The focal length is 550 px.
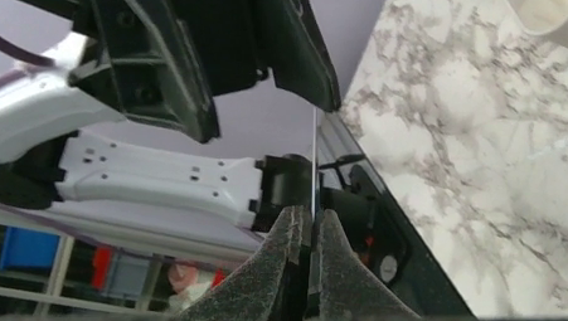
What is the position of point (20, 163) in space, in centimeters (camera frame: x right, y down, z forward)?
(-24.0, 0.2, 52.2)

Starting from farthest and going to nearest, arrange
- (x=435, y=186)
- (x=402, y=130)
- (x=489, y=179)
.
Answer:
(x=402, y=130) > (x=435, y=186) > (x=489, y=179)

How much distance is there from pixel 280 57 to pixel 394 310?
15.8cm

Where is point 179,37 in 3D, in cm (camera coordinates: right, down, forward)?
(-3.4, -4.1, 18.3)

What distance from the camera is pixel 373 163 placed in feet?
2.229

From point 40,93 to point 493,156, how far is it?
36.3 cm

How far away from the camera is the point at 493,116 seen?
1.546ft

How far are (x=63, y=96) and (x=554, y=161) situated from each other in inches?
14.20

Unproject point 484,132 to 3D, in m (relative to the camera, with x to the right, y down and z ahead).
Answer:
(0.180, -0.025, 0.476)

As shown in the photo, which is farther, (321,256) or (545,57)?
(545,57)

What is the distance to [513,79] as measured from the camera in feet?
1.492

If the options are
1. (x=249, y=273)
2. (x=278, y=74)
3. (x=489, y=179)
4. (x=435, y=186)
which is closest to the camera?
(x=249, y=273)

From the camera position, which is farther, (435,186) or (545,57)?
(435,186)

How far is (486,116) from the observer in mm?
480

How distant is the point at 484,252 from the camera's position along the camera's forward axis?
439 millimetres

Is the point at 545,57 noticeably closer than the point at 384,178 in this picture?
Yes

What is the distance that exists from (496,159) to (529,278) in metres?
0.111

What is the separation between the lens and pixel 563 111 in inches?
15.34

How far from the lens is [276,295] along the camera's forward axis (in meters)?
0.087

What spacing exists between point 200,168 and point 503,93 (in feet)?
1.007

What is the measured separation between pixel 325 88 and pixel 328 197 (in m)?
0.431

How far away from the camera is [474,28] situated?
0.532 m

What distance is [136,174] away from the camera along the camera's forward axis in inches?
22.13
